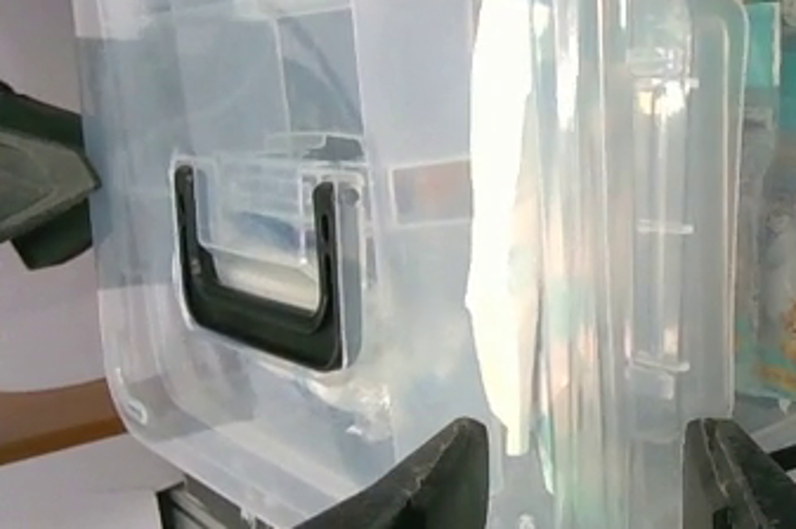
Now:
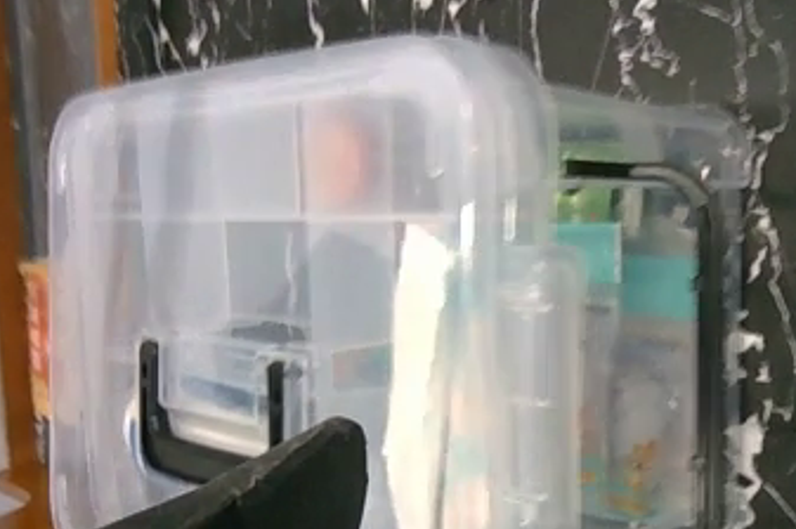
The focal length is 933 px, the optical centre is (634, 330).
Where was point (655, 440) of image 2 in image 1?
out of view
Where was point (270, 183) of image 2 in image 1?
out of view
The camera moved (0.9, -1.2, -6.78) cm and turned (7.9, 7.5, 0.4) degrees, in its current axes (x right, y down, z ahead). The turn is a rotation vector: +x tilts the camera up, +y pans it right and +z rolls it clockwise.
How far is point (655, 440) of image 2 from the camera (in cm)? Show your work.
In image 1: out of view, so can't triangulate
Depth by eye ≈ 30.7 cm
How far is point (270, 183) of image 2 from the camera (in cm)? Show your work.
In image 1: out of view, so can't triangulate
Depth by eye ≈ 25.0 cm
